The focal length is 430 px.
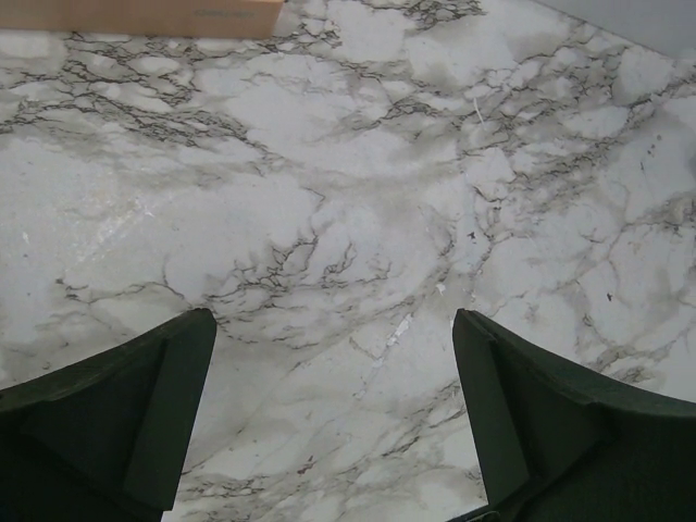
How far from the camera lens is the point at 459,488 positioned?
1.055 feet

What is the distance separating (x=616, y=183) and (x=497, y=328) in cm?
32.6

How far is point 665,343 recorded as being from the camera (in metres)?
0.396

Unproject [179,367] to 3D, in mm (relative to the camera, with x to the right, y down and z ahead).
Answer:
(-48, 28, 119)

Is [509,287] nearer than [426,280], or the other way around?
[426,280]

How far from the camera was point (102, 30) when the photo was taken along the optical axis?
0.231 meters

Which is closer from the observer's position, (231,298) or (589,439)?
(589,439)

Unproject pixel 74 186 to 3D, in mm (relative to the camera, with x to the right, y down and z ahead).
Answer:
(-151, -44, 230)

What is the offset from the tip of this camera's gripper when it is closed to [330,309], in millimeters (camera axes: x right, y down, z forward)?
(-8, 10, 134)

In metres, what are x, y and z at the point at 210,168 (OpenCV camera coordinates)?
(-0.085, -0.059, 0.255)

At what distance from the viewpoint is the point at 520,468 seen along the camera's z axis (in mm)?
92

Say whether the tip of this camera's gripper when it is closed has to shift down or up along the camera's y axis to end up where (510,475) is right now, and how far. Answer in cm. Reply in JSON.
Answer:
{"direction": "down", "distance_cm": 2.9}

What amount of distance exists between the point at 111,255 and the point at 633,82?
0.438 meters

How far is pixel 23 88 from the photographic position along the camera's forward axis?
0.221m

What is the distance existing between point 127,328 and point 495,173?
27.4 centimetres

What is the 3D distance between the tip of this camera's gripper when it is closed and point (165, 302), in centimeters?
14.2

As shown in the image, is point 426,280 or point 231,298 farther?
point 426,280

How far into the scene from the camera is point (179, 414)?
0.118m

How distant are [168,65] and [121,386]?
8.64 inches

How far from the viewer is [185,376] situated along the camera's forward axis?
12.2 cm

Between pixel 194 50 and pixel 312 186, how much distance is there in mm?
105

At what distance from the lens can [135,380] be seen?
9.4 centimetres

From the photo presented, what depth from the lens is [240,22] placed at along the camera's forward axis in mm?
242

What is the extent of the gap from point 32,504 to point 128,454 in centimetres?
2.4

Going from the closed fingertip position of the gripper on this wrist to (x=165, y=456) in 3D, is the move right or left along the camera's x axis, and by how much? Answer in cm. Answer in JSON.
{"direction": "left", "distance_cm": 4.2}

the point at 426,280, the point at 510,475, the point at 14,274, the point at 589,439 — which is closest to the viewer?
the point at 589,439

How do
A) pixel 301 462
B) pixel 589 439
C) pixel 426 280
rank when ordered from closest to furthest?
1. pixel 589 439
2. pixel 301 462
3. pixel 426 280
